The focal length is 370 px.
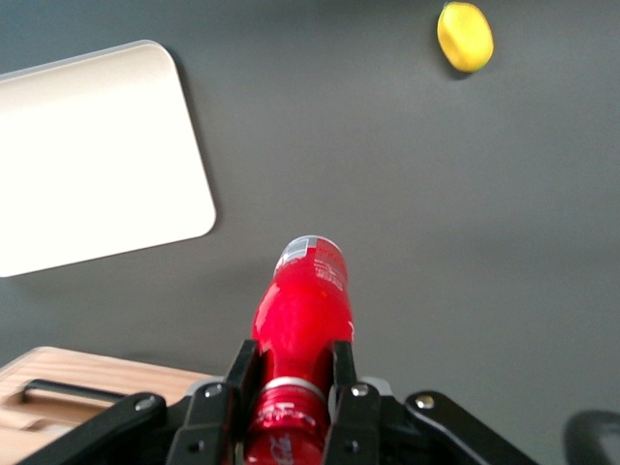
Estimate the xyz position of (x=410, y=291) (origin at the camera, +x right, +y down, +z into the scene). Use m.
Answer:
(0.138, 0.084, 0.539)

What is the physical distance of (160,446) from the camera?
7.8 cm

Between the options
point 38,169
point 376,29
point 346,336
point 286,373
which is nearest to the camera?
point 286,373

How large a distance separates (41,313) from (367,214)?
1.681 ft

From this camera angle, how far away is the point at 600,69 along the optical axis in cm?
47.0

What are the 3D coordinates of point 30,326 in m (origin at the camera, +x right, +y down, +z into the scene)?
(-0.435, 0.144, 0.567)

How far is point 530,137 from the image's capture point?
0.491m

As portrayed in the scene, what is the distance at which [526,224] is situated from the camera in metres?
0.515

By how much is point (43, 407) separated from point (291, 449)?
49.3 cm

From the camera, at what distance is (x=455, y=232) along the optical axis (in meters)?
0.520

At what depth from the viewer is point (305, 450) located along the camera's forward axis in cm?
10.7

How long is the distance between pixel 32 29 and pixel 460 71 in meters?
0.556

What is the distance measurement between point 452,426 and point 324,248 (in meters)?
0.138

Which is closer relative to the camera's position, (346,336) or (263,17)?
(346,336)

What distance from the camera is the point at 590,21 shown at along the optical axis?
46.0cm

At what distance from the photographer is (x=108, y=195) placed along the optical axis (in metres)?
0.519

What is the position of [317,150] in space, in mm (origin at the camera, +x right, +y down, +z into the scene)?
(4, -111, 504)

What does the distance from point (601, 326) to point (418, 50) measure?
473 mm

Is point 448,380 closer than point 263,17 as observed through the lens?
No

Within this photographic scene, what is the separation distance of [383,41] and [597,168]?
0.332 metres

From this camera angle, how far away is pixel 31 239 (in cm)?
53.5

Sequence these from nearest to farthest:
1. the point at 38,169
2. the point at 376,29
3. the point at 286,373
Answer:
1. the point at 286,373
2. the point at 376,29
3. the point at 38,169
